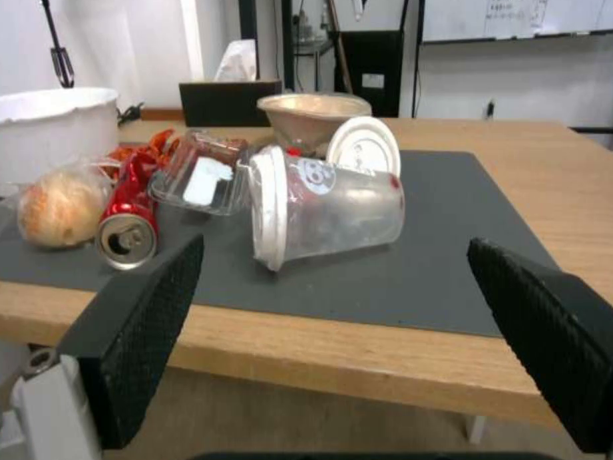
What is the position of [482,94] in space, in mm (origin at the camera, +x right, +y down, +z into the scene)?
(1432, -827, 2621)

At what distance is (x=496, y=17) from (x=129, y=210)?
2616mm

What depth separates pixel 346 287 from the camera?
27.9 centimetres

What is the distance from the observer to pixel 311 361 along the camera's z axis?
0.220 m

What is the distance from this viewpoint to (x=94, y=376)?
6.4 cm

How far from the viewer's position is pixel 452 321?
0.242 meters

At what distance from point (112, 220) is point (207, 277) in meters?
0.093

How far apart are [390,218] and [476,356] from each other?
0.117 meters

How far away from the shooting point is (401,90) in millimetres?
2703

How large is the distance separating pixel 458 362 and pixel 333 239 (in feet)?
0.401

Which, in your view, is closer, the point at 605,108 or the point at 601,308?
the point at 601,308

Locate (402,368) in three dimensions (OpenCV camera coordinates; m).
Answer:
(0.063, 0.069, 0.213)

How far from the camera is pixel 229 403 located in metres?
1.103

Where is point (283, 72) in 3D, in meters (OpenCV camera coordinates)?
(-0.104, -0.520, 1.420)

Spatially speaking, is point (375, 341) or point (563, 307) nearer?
point (563, 307)

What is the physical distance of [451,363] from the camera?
0.699 ft

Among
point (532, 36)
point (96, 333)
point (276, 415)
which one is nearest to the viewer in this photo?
point (96, 333)

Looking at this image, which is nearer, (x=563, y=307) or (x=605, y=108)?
(x=563, y=307)

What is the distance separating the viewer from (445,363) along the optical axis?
213 millimetres

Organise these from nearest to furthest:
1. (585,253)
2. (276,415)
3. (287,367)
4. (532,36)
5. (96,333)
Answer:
(96,333) < (287,367) < (585,253) < (276,415) < (532,36)

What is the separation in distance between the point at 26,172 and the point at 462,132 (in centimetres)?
74.2

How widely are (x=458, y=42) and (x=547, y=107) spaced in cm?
93.9

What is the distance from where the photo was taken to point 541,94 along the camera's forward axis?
2549 mm
